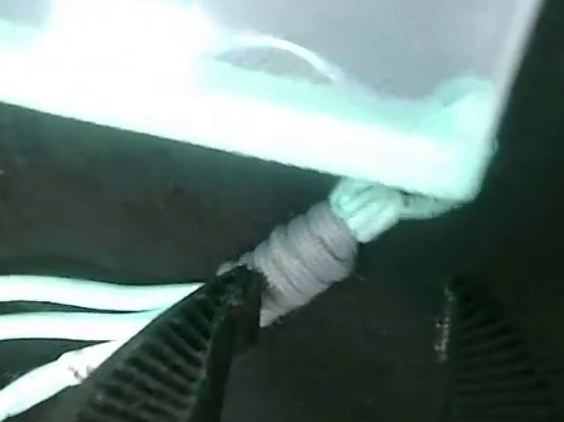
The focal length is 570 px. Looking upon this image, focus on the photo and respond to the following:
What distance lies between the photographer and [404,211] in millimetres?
121

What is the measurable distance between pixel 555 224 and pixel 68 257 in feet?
0.363

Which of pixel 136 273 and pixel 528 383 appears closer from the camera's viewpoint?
pixel 528 383

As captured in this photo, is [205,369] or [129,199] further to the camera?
[129,199]

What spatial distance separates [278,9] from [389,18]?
21mm

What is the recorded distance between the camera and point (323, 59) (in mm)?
111

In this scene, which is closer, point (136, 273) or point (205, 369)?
point (205, 369)

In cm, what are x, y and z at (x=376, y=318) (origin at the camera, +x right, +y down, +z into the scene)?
(2.3, 2.6, 13.6)

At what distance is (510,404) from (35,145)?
107 mm

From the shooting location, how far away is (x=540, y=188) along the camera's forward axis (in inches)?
4.60

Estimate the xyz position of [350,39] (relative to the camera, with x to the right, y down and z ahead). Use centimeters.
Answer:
(1.3, -3.3, 10.9)

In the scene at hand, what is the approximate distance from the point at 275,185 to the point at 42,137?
0.051 metres

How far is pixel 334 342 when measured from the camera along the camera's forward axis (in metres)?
0.140

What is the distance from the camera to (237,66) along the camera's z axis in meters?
0.113

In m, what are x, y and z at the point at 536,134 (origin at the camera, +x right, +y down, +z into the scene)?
(0.051, -0.015, 0.112)

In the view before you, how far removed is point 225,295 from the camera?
0.118 metres

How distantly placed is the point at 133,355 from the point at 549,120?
90 millimetres

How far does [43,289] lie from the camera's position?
0.140m

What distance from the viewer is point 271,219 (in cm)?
12.9

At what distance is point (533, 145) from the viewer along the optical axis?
113mm

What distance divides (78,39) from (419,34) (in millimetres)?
66
